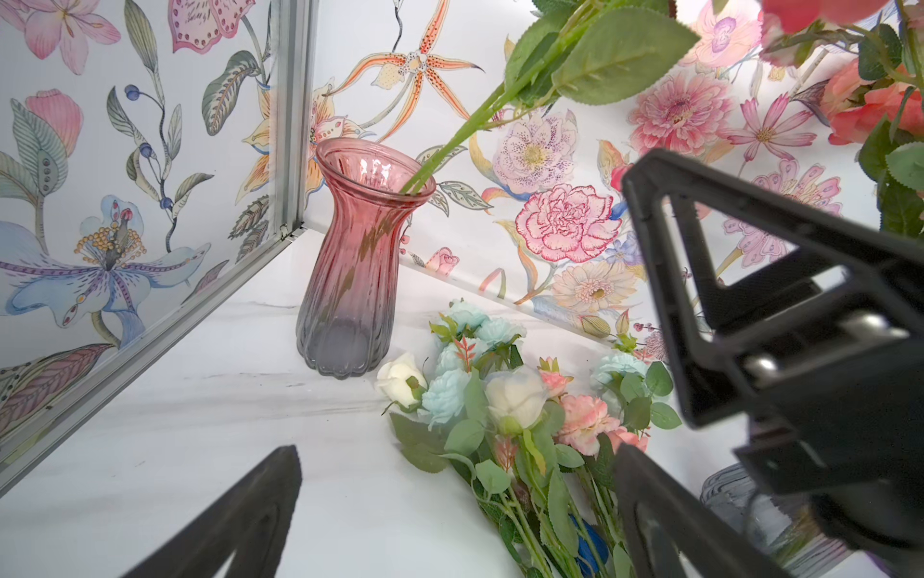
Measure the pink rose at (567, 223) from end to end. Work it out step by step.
Actual size ≈ 13.0 cm
Edge pixels: (554, 187), (582, 262)
Size in the image = √((582 − 554)² + (262 − 187)²) = 80 px
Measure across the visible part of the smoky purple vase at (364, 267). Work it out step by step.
Actual size ≈ 22.2 cm
Edge pixels: (353, 375), (378, 144)
Size in the image = √((378 − 353)² + (375 − 144)²) = 232 px
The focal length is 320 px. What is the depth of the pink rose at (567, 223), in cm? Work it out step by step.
Depth = focal length × actual size ÷ size in the image = 320 × 13.0 ÷ 80 = 52.0 cm
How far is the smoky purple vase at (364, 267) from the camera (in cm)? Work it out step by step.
Depth = focal length × actual size ÷ size in the image = 320 × 22.2 ÷ 232 = 30.6 cm
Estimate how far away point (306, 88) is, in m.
0.463
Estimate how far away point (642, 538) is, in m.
0.083
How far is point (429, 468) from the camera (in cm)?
30.2
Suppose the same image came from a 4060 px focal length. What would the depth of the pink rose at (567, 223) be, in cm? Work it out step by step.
Depth = focal length × actual size ÷ size in the image = 4060 × 13.0 ÷ 80 = 659.8 cm
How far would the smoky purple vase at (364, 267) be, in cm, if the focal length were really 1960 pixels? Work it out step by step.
Depth = focal length × actual size ÷ size in the image = 1960 × 22.2 ÷ 232 = 187.6 cm
